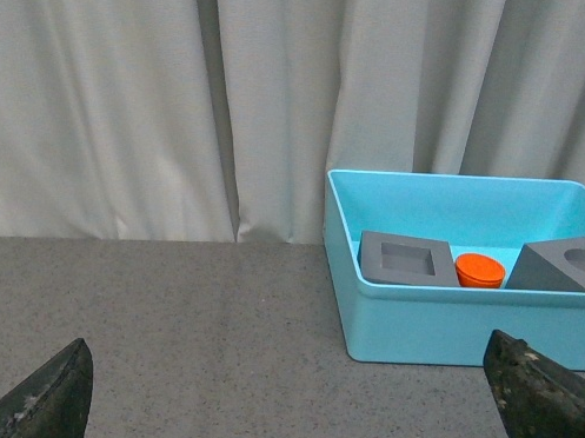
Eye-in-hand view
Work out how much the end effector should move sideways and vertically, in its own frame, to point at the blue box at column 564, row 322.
right by 0.280 m, down by 0.185 m
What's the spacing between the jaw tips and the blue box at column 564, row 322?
approx. 0.421 m
